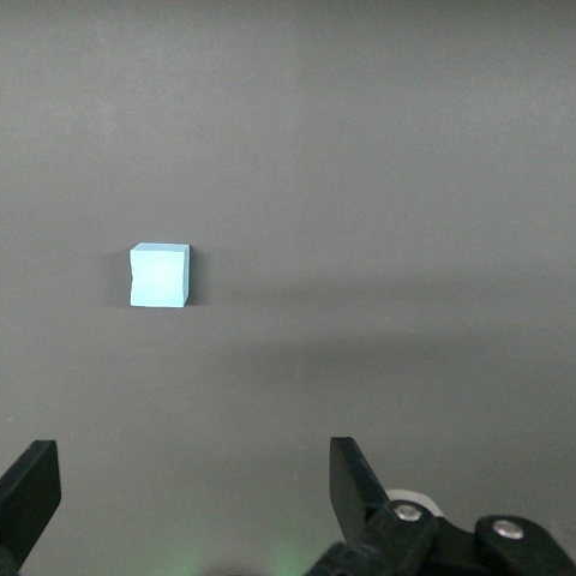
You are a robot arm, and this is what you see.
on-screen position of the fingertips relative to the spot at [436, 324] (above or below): below
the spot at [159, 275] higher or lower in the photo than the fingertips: higher
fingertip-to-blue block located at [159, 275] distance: 349 millimeters
